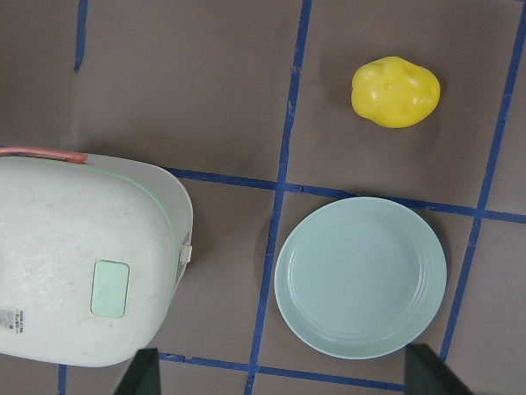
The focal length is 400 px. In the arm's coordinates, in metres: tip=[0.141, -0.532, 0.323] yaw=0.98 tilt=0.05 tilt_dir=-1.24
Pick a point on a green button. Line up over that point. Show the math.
Green button: at (109, 274)
Going straight down, the gripper lands at: (268, 220)
Offset right in the picture ≈ -0.123 m
Offset up in the picture ≈ -0.009 m
Picture right, in the arm's axes = (cos(yaw), sin(yaw)) = (cos(0.98), sin(0.98)) = (0.557, 0.830)
Picture up, in the arm's axes = (-sin(yaw), cos(yaw)) = (-0.830, 0.557)
Move = offset right · picture right + offset up · picture up = -0.123 · (0.557, 0.830) + (-0.009) · (-0.830, 0.557) = (-0.061, -0.107) m
New position = tip + move = (0.141, -0.532) + (-0.061, -0.107) = (0.080, -0.639) m
Length of the move = √((-0.061)² + (-0.107)²) = 0.123 m
Lined up already (within 0.02 m)? 0.123 ≥ 0.02, so no
